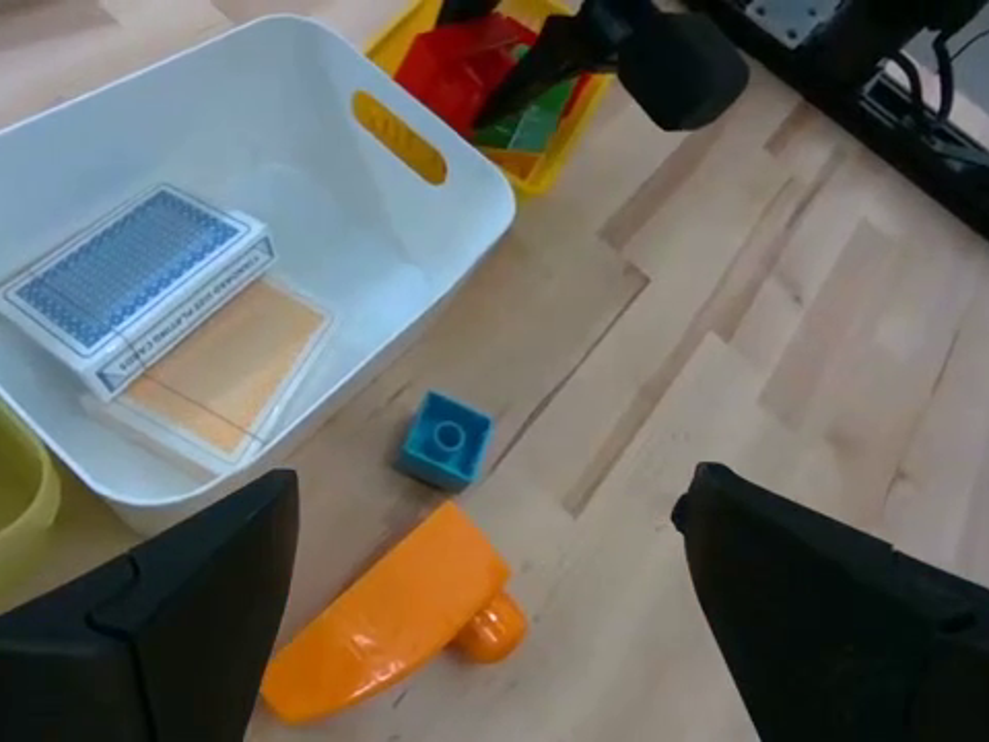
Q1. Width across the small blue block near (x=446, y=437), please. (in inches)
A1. 1.3 in

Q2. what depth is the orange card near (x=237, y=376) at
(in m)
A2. 0.266 m

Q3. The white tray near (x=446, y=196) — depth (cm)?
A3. 29.7 cm

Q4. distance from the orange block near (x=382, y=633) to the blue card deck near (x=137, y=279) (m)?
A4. 0.159 m

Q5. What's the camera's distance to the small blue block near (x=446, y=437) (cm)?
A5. 28.8 cm

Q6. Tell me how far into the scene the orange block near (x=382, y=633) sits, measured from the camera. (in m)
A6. 0.230 m

